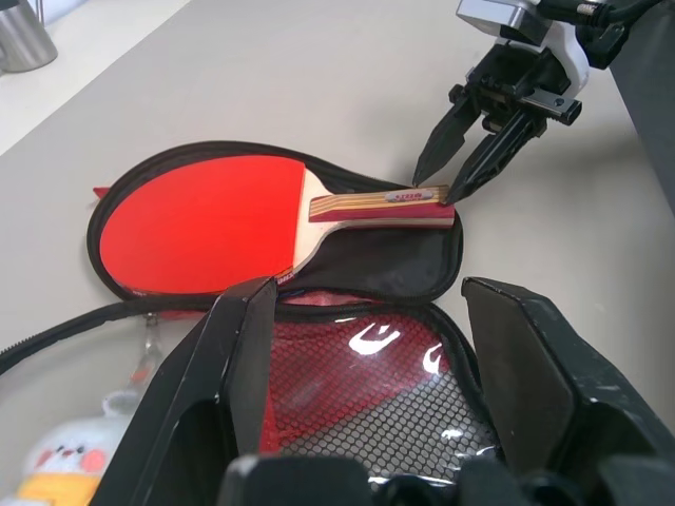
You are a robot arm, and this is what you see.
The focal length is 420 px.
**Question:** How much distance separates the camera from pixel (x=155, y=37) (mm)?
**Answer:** It's 566 millimetres away.

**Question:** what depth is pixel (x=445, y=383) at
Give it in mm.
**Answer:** I'd estimate 216 millimetres.

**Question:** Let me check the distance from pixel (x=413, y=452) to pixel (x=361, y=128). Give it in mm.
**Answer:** Looks like 273 millimetres.

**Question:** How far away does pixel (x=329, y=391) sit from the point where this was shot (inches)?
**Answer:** 8.4 inches, roughly.

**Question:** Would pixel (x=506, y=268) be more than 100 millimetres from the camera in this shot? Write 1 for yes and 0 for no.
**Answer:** 1

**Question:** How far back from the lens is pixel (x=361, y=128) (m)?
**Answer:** It's 0.372 metres away.

